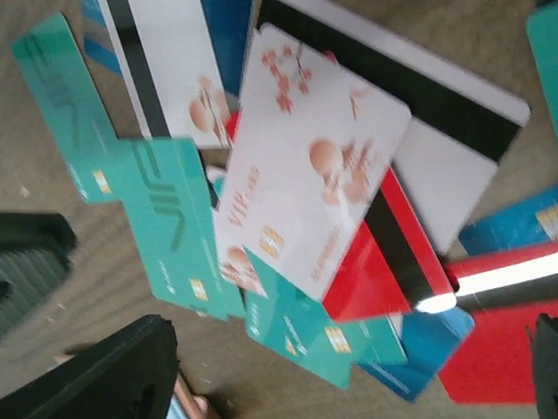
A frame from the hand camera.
Suppose the blue card at (432, 336) leans over sideways onto the teal plastic credit card at (286, 321). Which side of the blue card at (432, 336) should be propped, left or right, camera's view? Left
If a cover slid in from the right edge of the image, would the blue card at (432, 336) be hidden after or before the teal plastic credit card at (286, 321)? Before
